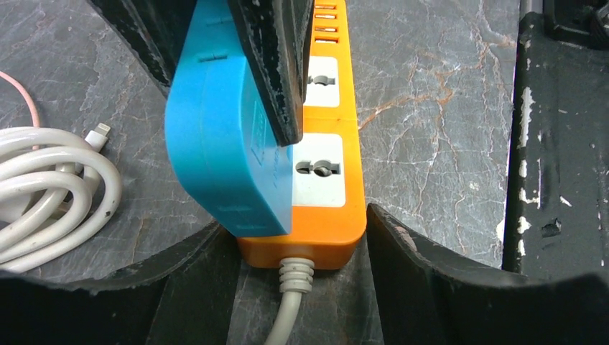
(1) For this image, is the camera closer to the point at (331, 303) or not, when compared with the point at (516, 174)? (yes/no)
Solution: Yes.
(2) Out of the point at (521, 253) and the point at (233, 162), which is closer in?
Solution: The point at (233, 162), it seems.
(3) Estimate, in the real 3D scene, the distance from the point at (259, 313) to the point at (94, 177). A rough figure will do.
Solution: Around 10 cm, point to point.
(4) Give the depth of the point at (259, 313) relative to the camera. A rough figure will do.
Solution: Maybe 14 cm.
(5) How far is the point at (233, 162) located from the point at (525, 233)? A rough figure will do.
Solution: approx 16 cm
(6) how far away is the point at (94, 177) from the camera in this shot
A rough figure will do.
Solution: Somewhere near 14 cm.
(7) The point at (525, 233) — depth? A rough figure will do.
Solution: Approximately 15 cm.
